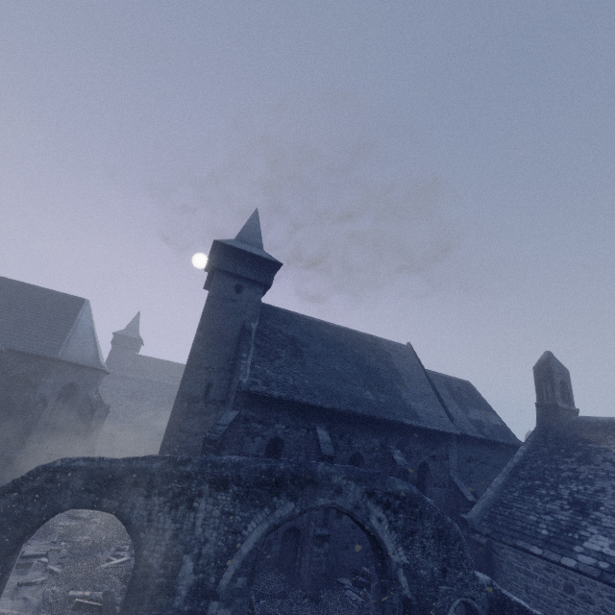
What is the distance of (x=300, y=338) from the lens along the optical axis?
19125 mm

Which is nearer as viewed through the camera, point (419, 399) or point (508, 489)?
point (508, 489)

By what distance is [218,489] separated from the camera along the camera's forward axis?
30.5 ft

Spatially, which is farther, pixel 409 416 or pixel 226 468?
pixel 409 416

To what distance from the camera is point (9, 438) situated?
16.9 m

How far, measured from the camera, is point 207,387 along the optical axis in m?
16.0

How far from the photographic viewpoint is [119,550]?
12.8m

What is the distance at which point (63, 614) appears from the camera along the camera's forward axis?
8266mm

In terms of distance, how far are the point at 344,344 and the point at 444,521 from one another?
11.2 m

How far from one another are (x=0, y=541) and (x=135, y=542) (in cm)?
305

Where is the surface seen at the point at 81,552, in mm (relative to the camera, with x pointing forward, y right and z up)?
(11609, -8544, -9233)

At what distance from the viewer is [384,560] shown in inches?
403

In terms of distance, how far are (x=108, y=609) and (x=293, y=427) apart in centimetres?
832

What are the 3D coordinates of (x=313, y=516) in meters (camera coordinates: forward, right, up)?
(12.89, 0.26, -8.76)

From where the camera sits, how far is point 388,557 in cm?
1023

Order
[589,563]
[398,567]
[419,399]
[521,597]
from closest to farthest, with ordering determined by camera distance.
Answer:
[398,567], [589,563], [521,597], [419,399]

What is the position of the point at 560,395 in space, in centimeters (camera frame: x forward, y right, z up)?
(1855, 1527, -530)

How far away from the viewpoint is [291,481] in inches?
394

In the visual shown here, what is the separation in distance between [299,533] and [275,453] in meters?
3.42

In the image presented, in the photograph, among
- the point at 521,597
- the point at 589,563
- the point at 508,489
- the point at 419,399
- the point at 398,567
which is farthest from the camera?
the point at 419,399

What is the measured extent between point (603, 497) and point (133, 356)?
178ft

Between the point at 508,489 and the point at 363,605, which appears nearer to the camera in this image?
the point at 363,605

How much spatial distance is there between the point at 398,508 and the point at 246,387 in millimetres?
7482
